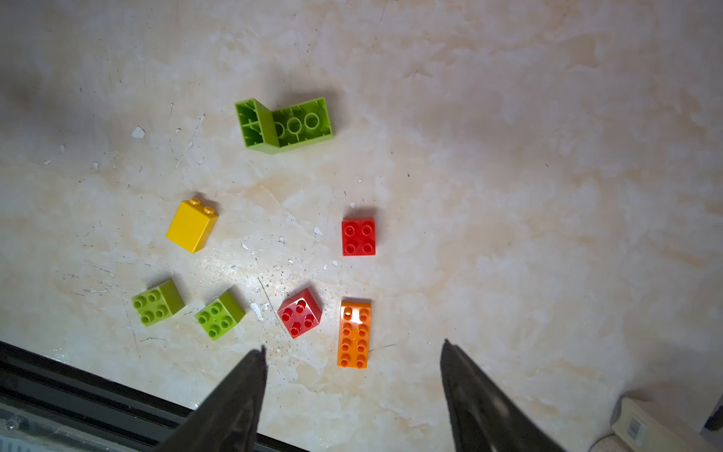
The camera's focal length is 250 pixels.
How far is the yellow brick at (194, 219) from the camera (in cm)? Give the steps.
True size ≈ 4.3 cm
Edge pixels: (181, 246), (202, 205)
Size in the image = √((202 − 181)² + (246 − 205)²) = 46 px
Distance from the camera = focal length × true size ÷ size in the image = 250 × 4.3 ÷ 46 = 23.4 cm
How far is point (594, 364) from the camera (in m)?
0.272
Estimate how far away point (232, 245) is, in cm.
26.4
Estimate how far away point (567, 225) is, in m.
0.254
